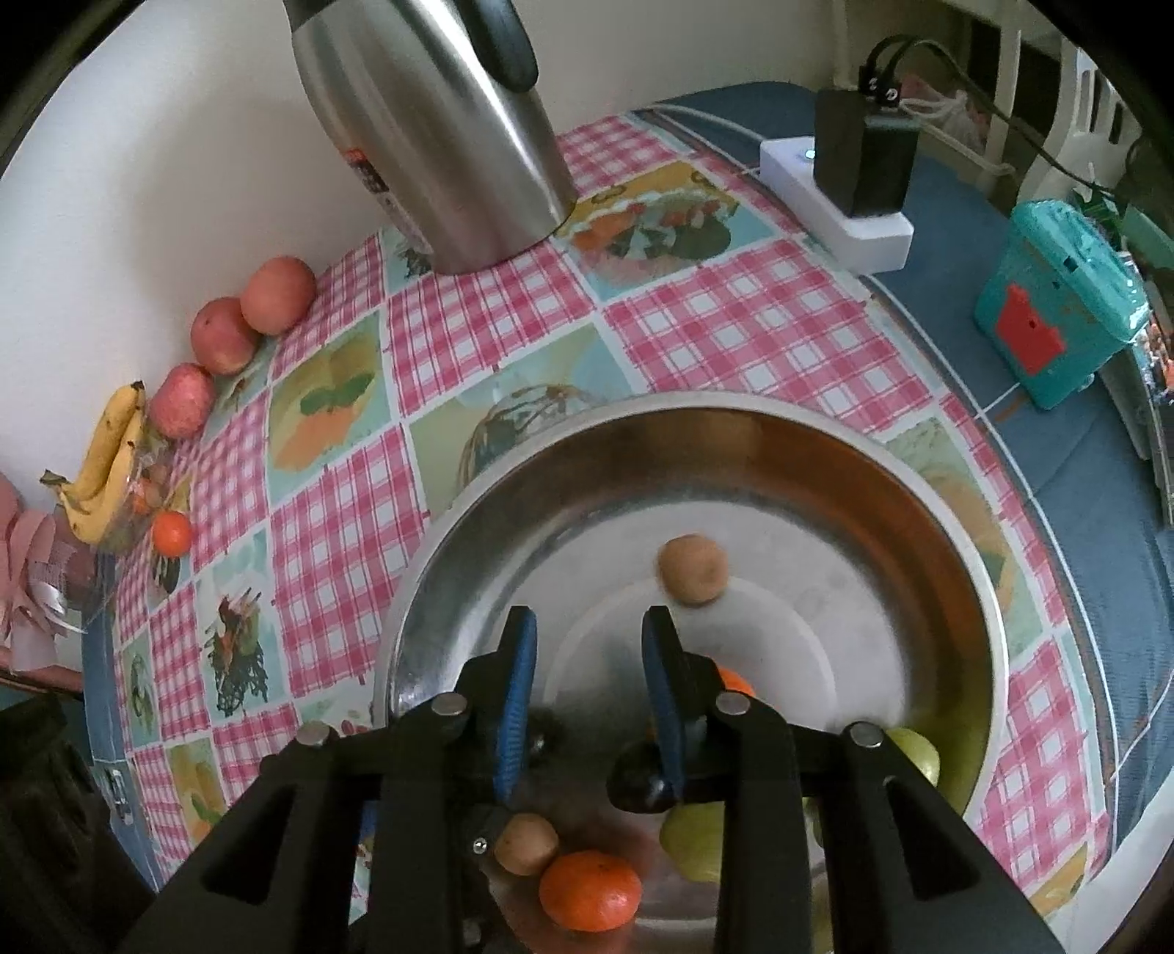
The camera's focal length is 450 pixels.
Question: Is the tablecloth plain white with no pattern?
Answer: No, it has a checked and printed pattern.

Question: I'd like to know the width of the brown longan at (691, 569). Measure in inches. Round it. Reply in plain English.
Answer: Looks like 1 inch.

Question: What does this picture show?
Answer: A black gripper with blue-lined fingers reaches over a round metal bowl holding several fruits, on a table with a patterned cloth, a metal jug and more fruit by the wall.

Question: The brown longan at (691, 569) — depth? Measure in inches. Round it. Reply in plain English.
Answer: Roughly 7 inches.

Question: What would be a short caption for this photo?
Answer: Gripper over a bowl of fruit

